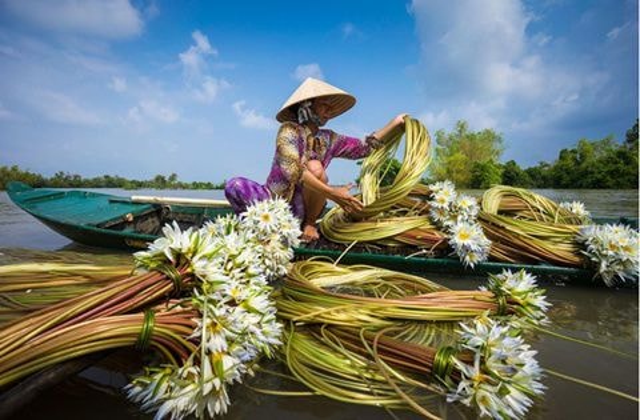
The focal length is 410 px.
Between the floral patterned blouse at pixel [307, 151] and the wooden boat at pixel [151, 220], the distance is 160 centimeters.
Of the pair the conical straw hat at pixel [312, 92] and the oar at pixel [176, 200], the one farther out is the oar.
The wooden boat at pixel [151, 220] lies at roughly 303 centimeters from the camera.
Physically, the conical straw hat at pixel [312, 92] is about 35 centimeters in length.
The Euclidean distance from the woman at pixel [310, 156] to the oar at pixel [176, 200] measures 145 centimeters.
